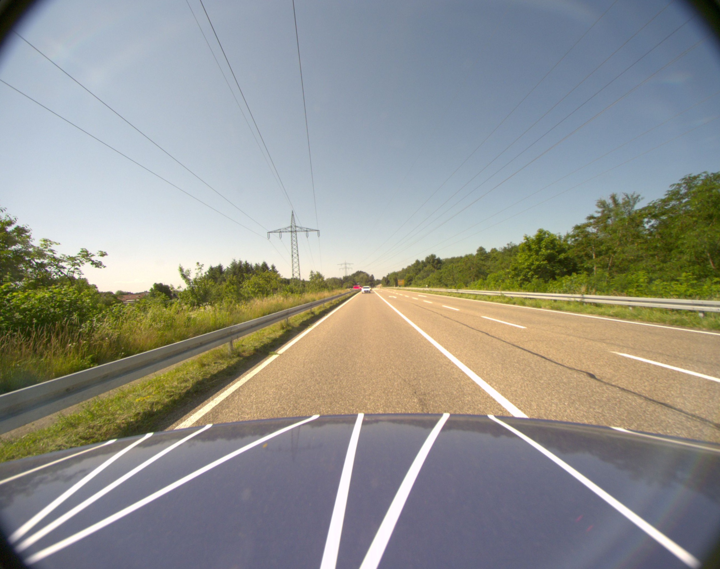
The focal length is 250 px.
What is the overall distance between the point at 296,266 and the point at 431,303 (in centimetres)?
5898

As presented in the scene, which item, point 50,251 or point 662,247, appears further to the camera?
point 662,247

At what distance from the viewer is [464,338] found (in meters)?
7.49

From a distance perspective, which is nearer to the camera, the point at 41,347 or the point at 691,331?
the point at 41,347

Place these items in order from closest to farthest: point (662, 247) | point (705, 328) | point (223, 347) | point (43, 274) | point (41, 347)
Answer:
point (223, 347) < point (41, 347) < point (705, 328) < point (43, 274) < point (662, 247)

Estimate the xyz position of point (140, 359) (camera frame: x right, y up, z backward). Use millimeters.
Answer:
(-6153, -2004, -7046)

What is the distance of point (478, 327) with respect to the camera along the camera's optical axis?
9125 mm

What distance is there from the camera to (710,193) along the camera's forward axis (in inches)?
524

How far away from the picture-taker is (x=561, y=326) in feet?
28.2

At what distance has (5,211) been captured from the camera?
33.9 feet

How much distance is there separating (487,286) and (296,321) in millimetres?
25629

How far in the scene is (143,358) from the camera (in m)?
7.09

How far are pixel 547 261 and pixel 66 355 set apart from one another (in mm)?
28978

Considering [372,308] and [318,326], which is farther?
[372,308]

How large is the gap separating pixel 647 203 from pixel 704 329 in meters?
15.0

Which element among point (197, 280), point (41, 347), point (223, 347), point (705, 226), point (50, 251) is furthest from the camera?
point (197, 280)

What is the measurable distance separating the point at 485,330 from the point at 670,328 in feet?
17.4

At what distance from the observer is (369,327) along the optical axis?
997 centimetres

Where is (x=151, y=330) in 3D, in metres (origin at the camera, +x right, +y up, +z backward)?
(-7.16, -1.47, -8.63)

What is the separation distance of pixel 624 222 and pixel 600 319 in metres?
13.8

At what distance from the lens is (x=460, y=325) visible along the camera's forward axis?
31.8ft

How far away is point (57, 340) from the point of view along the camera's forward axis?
6.09 meters

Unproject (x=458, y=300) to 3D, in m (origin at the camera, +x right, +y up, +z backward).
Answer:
(8.49, -1.14, -22.05)
